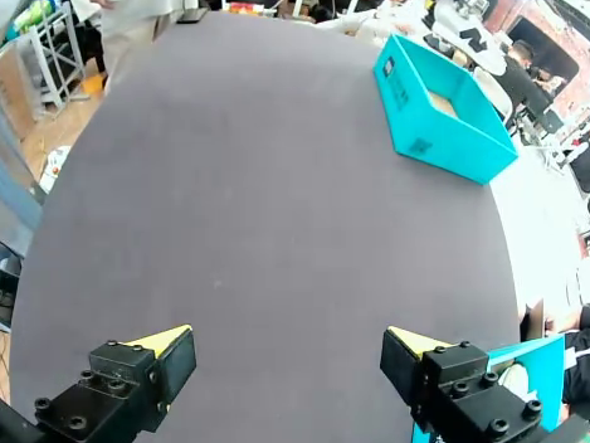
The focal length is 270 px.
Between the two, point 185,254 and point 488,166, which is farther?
point 488,166

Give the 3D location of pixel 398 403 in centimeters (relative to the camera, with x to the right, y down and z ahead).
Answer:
(15.4, 26.4, 29.9)

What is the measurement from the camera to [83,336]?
244mm

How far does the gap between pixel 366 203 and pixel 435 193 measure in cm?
18.5

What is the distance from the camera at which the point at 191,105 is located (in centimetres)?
45.6

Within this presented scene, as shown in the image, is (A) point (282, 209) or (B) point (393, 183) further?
(B) point (393, 183)

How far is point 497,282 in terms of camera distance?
0.442 meters

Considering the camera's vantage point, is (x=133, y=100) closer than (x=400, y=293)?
No

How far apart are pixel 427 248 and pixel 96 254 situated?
1.754 feet

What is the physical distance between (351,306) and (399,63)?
55.6cm

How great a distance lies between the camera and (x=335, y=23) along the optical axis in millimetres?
1963

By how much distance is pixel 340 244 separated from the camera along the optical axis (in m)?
0.392

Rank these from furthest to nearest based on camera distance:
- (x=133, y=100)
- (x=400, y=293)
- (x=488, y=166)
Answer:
(x=488, y=166) → (x=133, y=100) → (x=400, y=293)

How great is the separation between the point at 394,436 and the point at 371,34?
2.376 m

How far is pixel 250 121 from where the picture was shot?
0.464m

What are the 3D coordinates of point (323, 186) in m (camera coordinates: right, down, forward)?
(0.048, -0.057, 0.432)

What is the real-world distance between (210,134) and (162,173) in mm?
112

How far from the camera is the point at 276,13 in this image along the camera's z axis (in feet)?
6.157

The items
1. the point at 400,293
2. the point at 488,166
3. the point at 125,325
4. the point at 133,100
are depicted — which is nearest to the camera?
the point at 125,325

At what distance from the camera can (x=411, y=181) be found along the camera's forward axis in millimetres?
492

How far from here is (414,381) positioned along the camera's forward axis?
2.93 inches

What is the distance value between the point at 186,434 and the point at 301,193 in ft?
1.272

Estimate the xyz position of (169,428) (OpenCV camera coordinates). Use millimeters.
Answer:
(-156, 254, 225)
